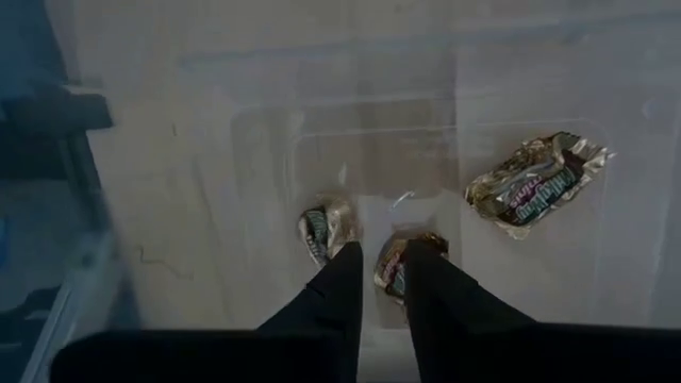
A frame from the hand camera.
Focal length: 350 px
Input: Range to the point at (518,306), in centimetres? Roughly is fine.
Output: 18 cm.
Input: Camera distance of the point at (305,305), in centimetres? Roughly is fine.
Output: 6 cm.
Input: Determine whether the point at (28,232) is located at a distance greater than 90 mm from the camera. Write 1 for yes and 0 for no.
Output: 1
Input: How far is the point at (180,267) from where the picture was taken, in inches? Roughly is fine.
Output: 8 in.
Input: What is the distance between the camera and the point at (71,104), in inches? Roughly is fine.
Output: 7 in.
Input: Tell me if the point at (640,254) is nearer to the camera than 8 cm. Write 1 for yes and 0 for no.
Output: 0
